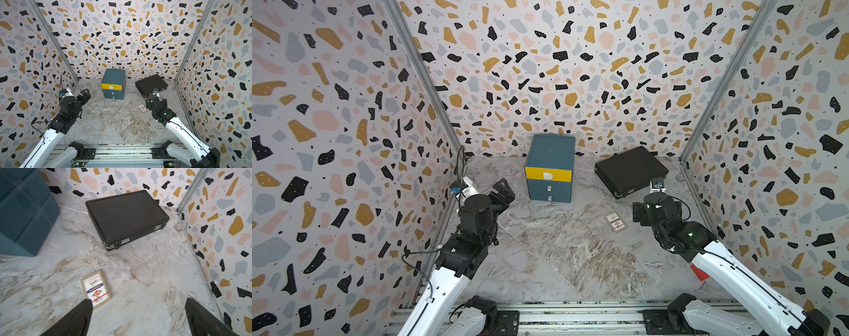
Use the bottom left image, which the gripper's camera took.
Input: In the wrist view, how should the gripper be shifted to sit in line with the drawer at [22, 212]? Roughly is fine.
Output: Left 287 millimeters; up 50 millimeters.
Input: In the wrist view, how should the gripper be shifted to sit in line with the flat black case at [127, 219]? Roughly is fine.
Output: Left 49 millimeters; up 7 millimeters.
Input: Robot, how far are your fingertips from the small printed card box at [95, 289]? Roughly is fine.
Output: 236 millimeters.
